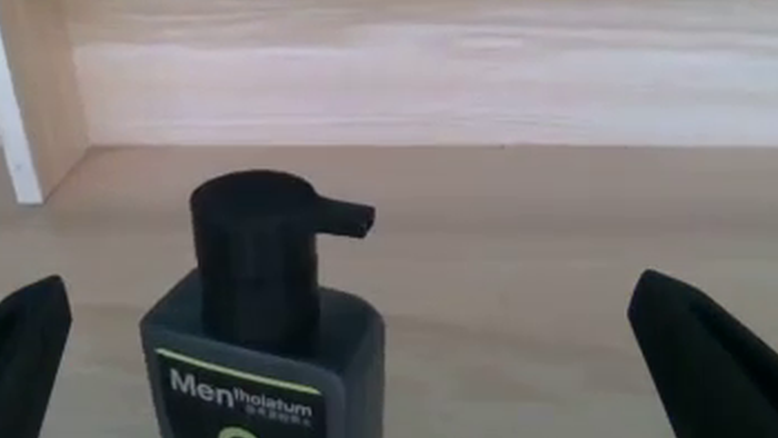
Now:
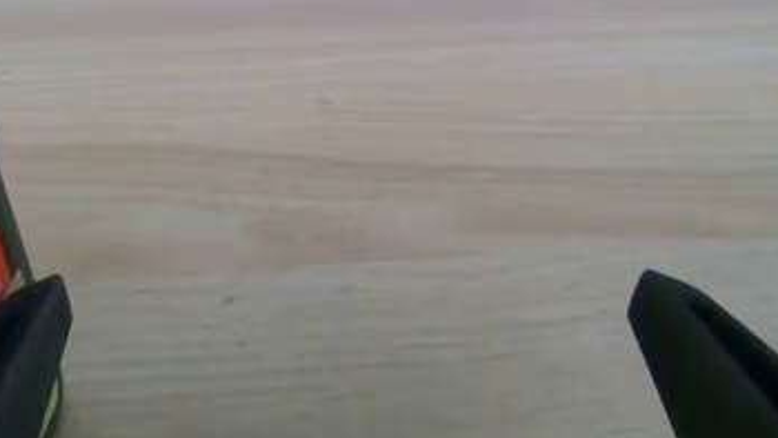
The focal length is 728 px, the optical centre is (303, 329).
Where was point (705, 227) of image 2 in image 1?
hidden
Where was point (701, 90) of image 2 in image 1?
[767, 303]
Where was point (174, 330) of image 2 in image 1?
[412, 431]
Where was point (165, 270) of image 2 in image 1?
[405, 397]
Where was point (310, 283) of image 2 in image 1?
[490, 413]
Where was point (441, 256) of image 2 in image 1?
[571, 404]
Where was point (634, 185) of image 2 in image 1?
hidden
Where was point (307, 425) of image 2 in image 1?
out of view
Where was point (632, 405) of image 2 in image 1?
out of view
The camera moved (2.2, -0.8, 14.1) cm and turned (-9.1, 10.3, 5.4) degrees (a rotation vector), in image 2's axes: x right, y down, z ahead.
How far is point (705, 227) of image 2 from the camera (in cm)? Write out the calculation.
Same point in image 1: hidden, so can't triangulate
Depth by eye ≈ 19.9 cm
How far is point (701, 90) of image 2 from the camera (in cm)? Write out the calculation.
Same point in image 1: (767, 303)
Lens distortion: small
Corrected for the turn = (767, 303) rotated by (9.1, -10.3, -5.4) degrees = (599, 158)
Parallax in x = 599 - 701 = -102 px
Pixels from centre = 599 - 303 = 296 px
Depth = (focal length * move right - pixels from centre * move ahead) / parallax = (728 * 2.2 - 296 * 14.1) / (-102) = (1601.6 - 4173.6) / (-102) = -2572 / (-102) = 25.2 cm
